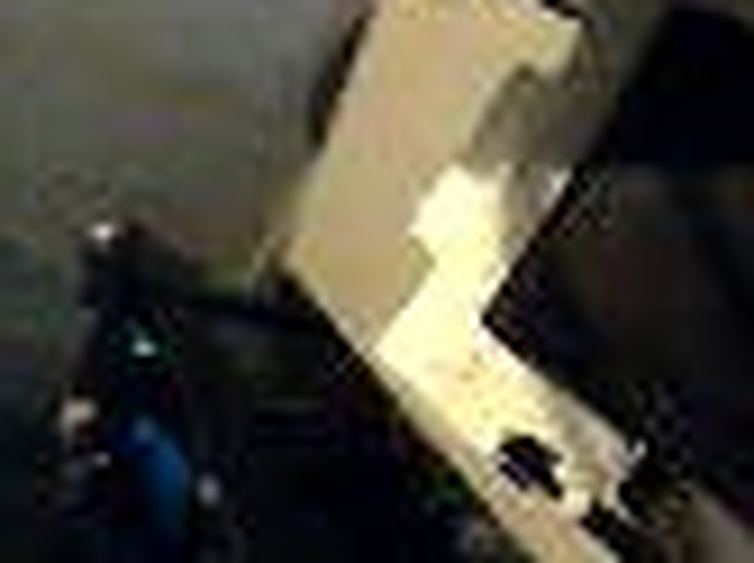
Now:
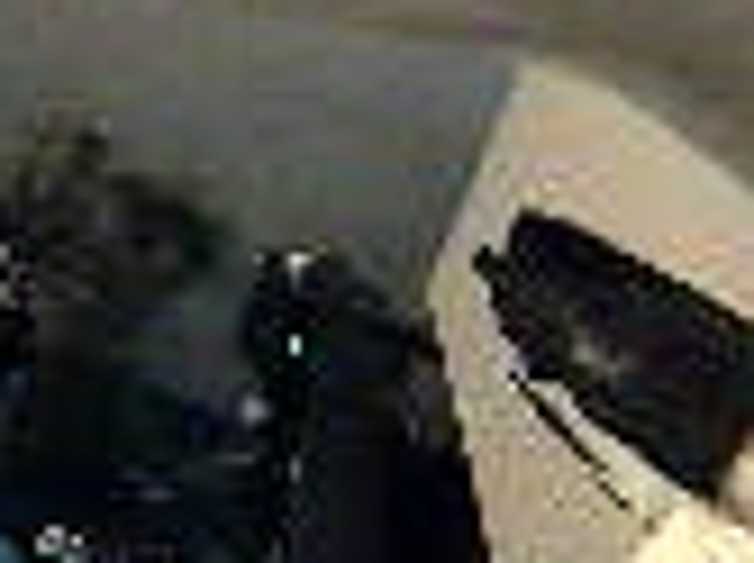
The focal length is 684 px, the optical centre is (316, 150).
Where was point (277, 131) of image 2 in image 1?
[36, 92]
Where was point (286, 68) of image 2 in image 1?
[44, 21]
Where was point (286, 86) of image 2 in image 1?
[45, 41]
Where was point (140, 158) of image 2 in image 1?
out of view
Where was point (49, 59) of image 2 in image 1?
out of view
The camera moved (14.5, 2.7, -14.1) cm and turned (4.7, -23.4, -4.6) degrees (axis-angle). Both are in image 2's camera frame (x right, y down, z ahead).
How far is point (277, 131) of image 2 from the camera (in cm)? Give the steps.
In image 1: (36, 92)
Lens distortion: too large to triangulate
Depth by eye ≈ 214.9 cm
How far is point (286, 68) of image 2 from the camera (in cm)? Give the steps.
In image 1: (44, 21)
Lens distortion: too large to triangulate
Depth by eye ≈ 204.5 cm
